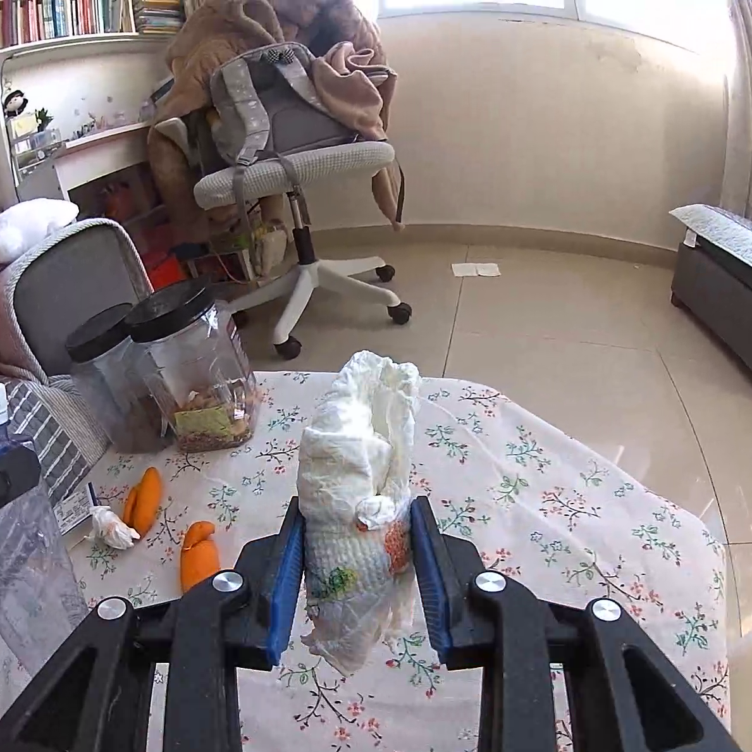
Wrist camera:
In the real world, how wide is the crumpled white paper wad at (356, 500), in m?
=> 0.031 m.
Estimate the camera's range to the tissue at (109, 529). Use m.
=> 0.299 m.
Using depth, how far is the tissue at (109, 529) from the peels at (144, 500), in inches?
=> 1.9 in.
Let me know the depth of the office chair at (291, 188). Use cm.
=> 72.6 cm.
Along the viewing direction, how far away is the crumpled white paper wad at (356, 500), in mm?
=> 101 mm.
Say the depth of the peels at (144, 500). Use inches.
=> 13.1 in.
